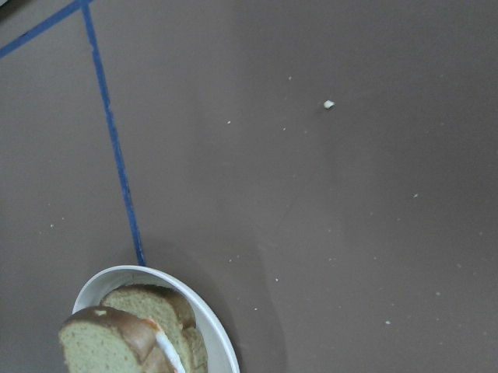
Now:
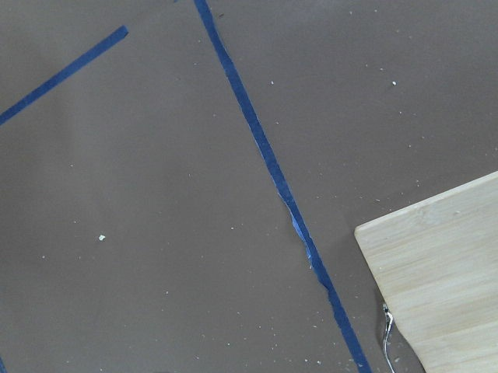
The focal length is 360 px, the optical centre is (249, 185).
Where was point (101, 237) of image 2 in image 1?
[328, 103]
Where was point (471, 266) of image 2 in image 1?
out of view
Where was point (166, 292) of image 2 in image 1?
[413, 196]
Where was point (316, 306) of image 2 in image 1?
out of view
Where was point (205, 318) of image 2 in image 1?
[470, 242]
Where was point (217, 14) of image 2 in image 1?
out of view
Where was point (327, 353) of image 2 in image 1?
out of view
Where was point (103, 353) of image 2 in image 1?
[287, 259]
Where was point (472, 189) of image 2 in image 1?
out of view
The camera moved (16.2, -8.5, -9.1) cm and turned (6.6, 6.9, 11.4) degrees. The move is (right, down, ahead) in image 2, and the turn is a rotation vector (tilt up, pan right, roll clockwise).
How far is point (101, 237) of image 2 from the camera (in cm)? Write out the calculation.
Match in image 1: (328, 103)
Lens distortion: small
With the camera's turn undone = (328, 103) rotated by (-6.6, -6.9, -11.4) degrees = (270, 137)
Parallax in x = 270 - 101 = 169 px
Pixels from centre = 270 - 249 = 21 px
Depth = (focal length · move right - pixels from centre · move ahead) / parallax = (360 · 16.2 - 21 · (-9.1)) / 169 = (5832 - (-191.1)) / 169 = 6023.1 / 169 = 35.6 cm
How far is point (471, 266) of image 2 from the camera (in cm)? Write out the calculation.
Match in image 1: out of view, so can't triangulate
Depth ≈ 24.7 cm
